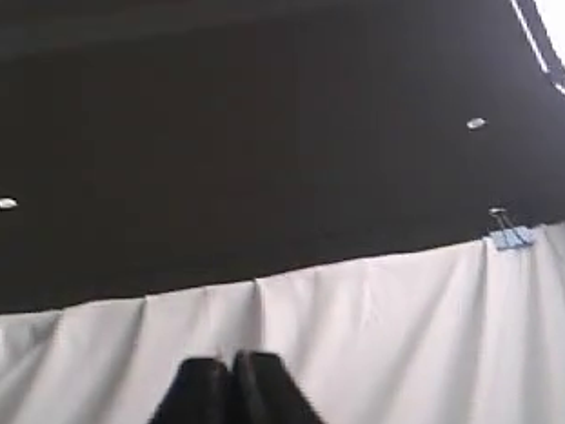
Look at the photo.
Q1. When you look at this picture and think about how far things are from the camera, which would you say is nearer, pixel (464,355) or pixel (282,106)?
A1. pixel (464,355)

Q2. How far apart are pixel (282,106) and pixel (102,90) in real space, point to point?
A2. 676 mm

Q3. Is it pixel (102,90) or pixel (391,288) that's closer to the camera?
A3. pixel (391,288)

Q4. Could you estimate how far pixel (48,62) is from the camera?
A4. 2937 mm

